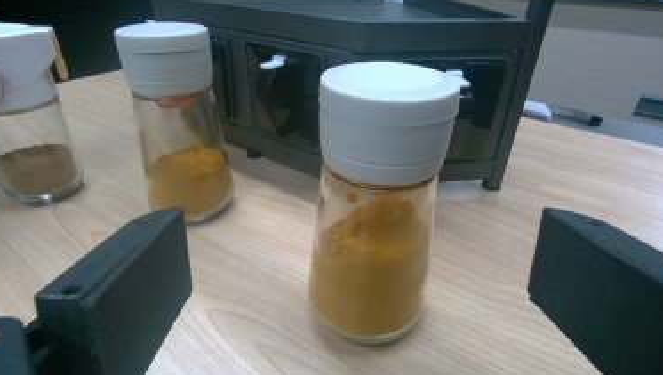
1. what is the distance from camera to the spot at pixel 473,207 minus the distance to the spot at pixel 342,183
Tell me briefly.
Close to 17.9 centimeters.
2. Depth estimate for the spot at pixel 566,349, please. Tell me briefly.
Maybe 23.6 centimeters.
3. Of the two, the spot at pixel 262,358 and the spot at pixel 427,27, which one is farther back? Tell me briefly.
I think the spot at pixel 427,27.
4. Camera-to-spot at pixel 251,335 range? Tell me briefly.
Close to 23.7 centimeters.
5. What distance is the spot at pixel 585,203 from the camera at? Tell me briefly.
Somewhere near 38.2 centimeters.
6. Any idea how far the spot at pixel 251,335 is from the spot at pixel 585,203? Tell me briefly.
Just about 34.1 centimeters.
